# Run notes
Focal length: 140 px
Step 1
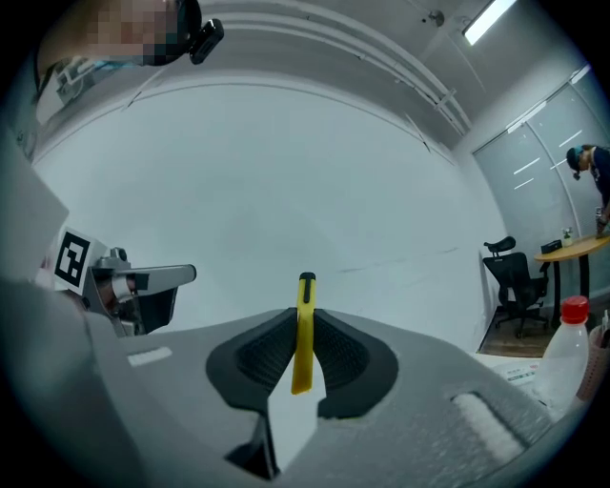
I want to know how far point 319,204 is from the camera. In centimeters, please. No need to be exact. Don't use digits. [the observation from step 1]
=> Forty-seven centimetres
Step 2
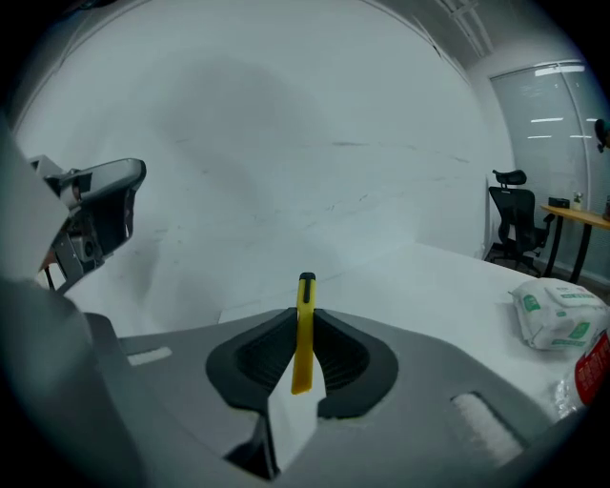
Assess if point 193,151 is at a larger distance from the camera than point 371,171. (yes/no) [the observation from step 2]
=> No
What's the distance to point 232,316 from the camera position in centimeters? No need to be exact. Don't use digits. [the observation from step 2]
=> Twenty-nine centimetres
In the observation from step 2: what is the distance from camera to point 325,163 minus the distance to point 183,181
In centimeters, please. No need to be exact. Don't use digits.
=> Seven centimetres
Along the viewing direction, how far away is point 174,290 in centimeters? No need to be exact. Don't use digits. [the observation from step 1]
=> Sixteen centimetres
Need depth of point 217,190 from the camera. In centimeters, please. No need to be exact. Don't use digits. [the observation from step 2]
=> Twenty-four centimetres
